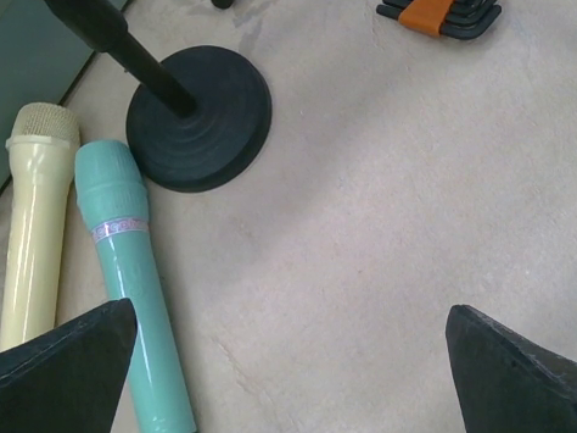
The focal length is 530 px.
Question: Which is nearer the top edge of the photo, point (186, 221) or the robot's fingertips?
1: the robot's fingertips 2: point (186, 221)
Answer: 2

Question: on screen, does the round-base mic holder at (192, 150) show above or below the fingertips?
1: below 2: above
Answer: 2

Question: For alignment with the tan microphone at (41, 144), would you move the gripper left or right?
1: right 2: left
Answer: 2

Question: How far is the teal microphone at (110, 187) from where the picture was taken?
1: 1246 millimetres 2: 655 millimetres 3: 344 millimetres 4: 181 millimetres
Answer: 3

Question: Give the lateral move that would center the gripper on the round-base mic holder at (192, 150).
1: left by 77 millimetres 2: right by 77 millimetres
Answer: 1

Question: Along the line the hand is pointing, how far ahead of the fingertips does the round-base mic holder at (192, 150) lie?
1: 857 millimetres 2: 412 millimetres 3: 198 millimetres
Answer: 3

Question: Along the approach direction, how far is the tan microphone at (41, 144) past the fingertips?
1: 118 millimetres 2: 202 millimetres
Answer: 2

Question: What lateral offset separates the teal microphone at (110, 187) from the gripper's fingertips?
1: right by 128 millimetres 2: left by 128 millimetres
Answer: 2

